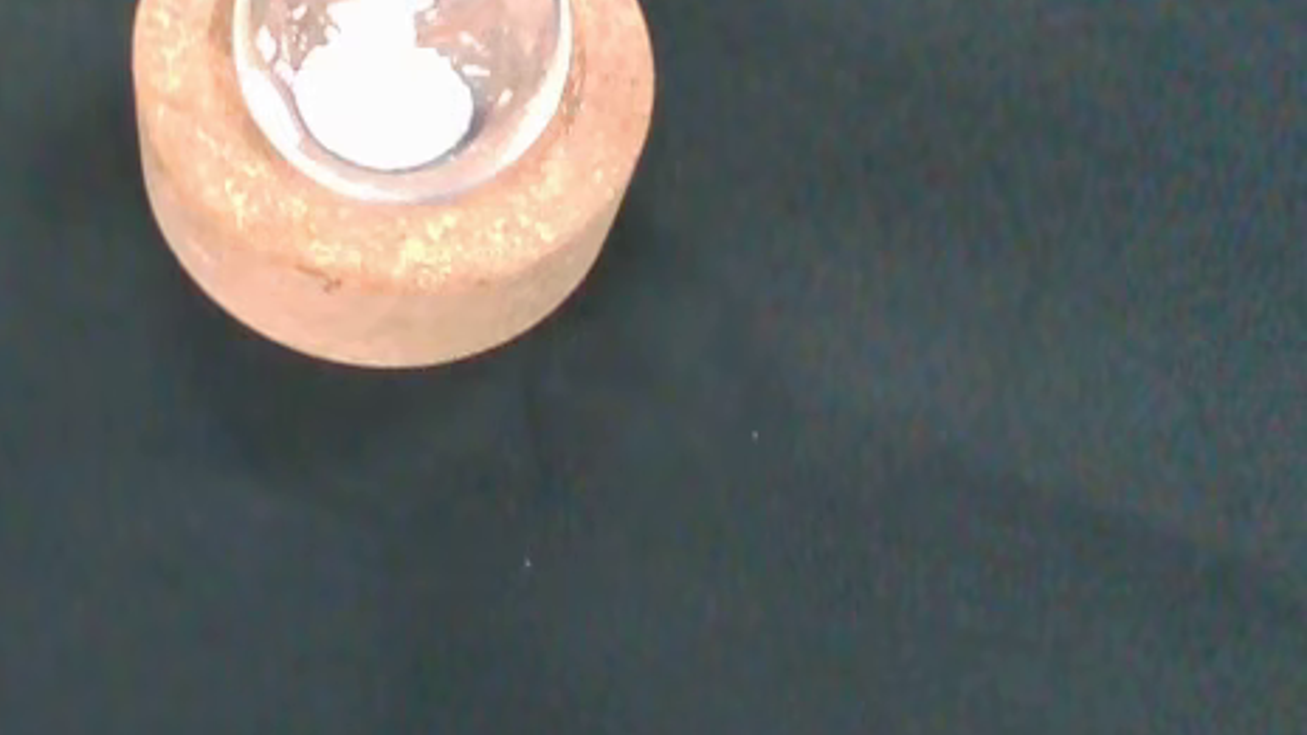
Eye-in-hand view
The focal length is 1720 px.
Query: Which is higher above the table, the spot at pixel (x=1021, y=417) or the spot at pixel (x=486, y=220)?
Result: spot at pixel (x=486, y=220)
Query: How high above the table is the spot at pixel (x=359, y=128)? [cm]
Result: 3.2
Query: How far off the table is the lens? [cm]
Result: 24.3
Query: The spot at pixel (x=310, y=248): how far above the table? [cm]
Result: 2.8
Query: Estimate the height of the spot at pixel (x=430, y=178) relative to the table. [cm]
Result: 2.9
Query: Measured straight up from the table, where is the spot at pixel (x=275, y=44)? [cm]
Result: 3.6
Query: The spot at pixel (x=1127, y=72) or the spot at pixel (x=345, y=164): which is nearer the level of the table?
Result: spot at pixel (x=1127, y=72)
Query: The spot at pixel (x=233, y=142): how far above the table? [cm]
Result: 3.0
